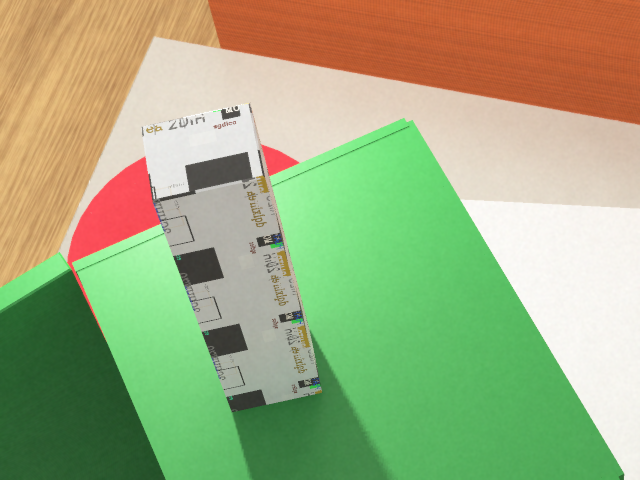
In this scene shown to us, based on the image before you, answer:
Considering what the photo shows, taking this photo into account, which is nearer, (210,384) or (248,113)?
(248,113)

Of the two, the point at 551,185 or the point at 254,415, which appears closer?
the point at 254,415

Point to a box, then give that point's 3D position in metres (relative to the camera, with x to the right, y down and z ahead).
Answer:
(232, 253), at (-0.037, 0.006, 0.722)

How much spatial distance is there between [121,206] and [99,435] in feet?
0.931

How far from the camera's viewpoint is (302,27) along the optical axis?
1516 millimetres

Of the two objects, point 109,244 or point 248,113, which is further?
point 109,244

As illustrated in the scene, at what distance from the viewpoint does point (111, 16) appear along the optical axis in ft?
7.492

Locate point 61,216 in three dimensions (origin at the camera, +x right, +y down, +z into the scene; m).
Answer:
(-0.324, -0.029, 2.123)

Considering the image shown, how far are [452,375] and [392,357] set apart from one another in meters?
0.032

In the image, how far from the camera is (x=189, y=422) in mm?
846

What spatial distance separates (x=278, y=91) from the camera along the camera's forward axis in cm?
134.4

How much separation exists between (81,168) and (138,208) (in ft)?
2.913

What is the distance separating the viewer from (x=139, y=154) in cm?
132.8

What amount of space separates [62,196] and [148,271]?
126.8cm

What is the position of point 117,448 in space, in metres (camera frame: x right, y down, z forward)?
(-0.128, 0.132, 1.068)

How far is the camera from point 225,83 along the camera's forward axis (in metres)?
1.354

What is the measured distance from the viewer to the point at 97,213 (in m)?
1.280

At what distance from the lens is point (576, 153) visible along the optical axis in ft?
4.200
